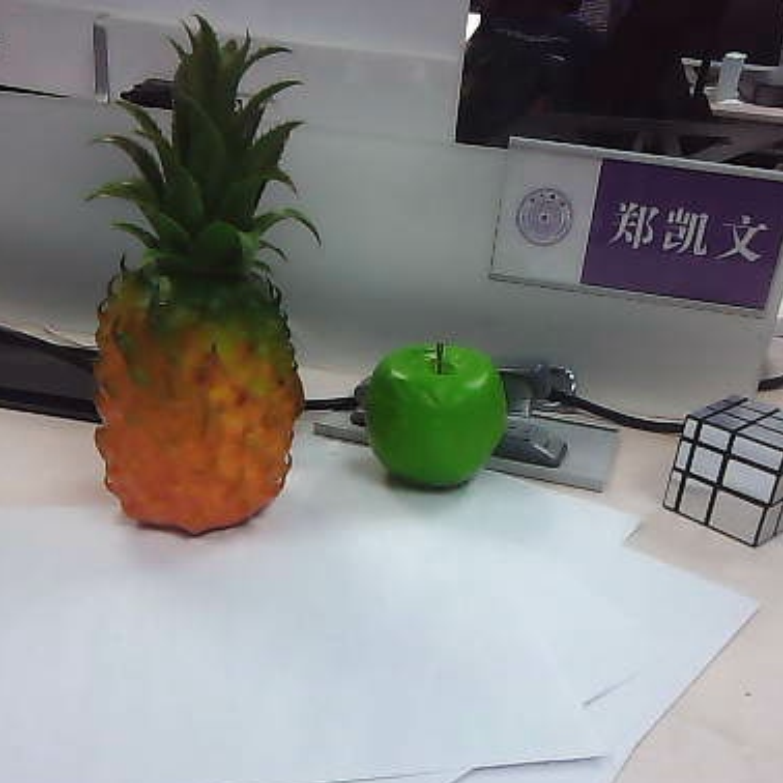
1. I'm trying to figure out if the orange pineapple at (x=199, y=415) or the glossy green apple at (x=433, y=415) is closer to the camera. Which?
the orange pineapple
2. I need the width of the glossy green apple at (x=433, y=415).
7.5cm
